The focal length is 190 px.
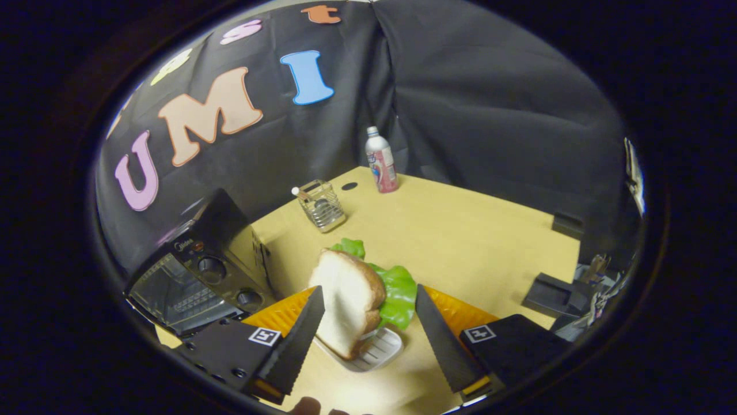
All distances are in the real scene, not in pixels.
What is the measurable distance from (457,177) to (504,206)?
56.2 cm

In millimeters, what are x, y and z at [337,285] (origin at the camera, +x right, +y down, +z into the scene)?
(-28, 65, 141)

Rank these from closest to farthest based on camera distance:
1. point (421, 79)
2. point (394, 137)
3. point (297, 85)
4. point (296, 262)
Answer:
point (296, 262) < point (297, 85) < point (421, 79) < point (394, 137)

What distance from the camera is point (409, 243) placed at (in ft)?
0.98

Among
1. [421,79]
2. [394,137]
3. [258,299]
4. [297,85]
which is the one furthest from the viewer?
[394,137]

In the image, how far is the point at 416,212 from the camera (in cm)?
36.1

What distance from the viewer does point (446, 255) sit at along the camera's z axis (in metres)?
0.25

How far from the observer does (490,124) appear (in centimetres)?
54.3

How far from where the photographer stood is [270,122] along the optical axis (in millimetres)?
487

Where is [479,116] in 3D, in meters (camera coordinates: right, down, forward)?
(0.416, -0.442, 0.552)

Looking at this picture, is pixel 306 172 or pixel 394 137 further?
pixel 394 137

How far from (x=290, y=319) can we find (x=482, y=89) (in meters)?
0.86

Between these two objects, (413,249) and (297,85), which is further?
(297,85)

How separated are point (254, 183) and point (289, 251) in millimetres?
348

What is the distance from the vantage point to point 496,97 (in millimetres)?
450

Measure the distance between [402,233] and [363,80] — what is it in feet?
2.42

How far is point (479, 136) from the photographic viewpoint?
0.61 meters

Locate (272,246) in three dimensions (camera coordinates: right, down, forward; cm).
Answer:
(-24.8, 8.9, 41.3)

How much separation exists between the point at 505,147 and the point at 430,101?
38.2 cm

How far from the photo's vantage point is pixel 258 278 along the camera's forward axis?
23.2 centimetres

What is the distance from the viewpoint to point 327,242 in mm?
369

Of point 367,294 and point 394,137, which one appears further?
point 394,137

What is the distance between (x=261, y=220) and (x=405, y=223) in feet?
1.61
